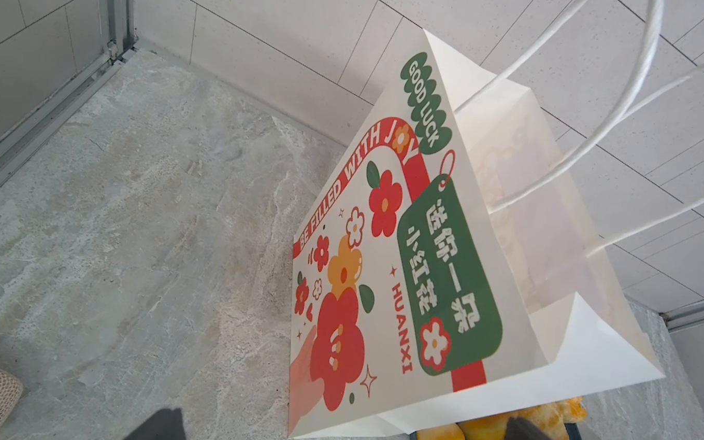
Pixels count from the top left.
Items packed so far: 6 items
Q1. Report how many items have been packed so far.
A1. 6 items

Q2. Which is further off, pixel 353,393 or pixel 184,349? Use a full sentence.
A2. Seen from the camera, of pixel 353,393 and pixel 184,349 the further one is pixel 184,349.

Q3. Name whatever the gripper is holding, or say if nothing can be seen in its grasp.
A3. Nothing visible in its grasp

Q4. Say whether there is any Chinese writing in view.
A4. Yes, there is.

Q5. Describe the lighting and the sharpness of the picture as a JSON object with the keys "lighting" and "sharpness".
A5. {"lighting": "bright and even", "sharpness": "mostly clear"}

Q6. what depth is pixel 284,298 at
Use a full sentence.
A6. The z-distance from the camera to pixel 284,298 is 38.6 cm.

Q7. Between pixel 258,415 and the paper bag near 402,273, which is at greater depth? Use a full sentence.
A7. In terms of distance to the camera, between pixel 258,415 and the paper bag near 402,273 the larger belongs to pixel 258,415.

